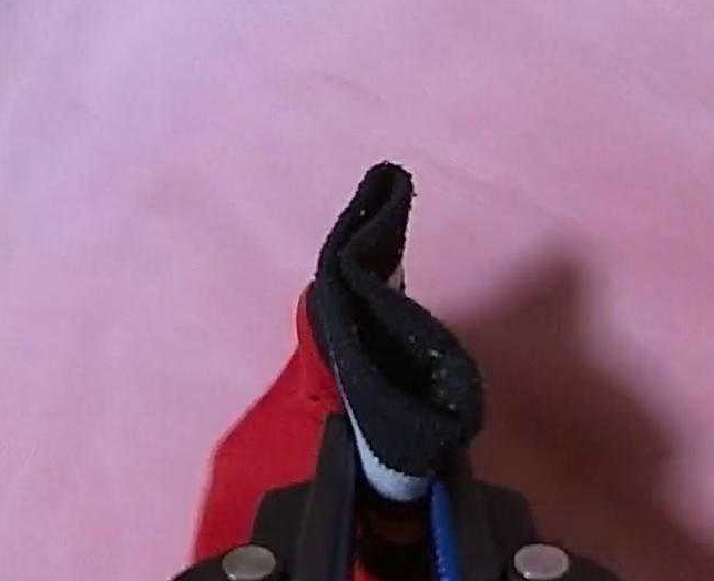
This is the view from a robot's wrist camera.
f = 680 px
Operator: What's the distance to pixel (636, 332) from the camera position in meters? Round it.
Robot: 0.13 meters
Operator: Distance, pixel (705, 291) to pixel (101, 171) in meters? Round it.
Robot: 0.35 meters
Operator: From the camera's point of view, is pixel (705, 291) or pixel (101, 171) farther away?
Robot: pixel (101, 171)
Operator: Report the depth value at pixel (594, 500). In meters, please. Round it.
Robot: 0.13 meters
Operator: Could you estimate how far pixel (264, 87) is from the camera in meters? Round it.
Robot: 0.27 meters
